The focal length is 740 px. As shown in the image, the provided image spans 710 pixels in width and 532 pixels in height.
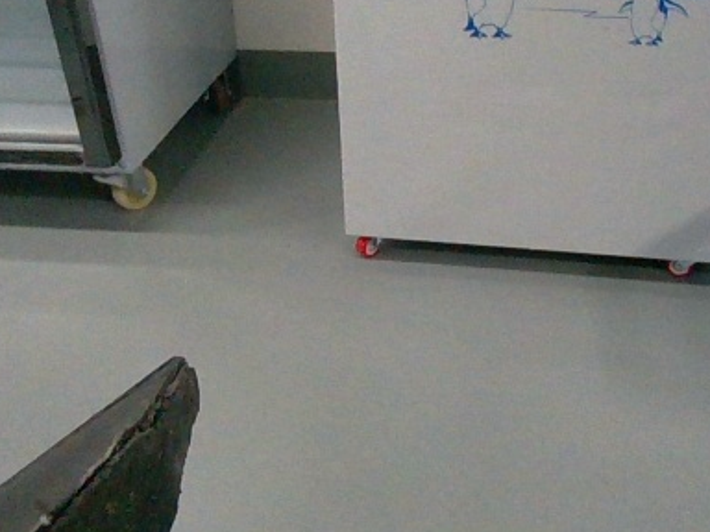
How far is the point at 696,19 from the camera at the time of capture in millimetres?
735

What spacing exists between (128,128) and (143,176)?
149mm

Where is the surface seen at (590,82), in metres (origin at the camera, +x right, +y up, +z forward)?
(0.264, 0.206, 0.799)

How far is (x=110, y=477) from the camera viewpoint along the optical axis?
8.0 cm

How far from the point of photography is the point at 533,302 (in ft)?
3.00

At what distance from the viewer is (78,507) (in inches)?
2.96

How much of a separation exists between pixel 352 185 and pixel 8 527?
0.87m

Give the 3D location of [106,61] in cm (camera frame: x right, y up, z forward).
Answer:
(-29.7, 24.6, 90.4)

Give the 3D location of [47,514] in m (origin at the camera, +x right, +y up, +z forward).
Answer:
(-0.029, -0.023, 0.072)

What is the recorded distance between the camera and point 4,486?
0.246ft

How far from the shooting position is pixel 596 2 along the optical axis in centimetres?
74.9

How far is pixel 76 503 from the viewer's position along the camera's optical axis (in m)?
0.07

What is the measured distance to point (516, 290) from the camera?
933 millimetres

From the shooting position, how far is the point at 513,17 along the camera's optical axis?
0.78 meters

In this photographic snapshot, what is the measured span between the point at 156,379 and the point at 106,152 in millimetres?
921
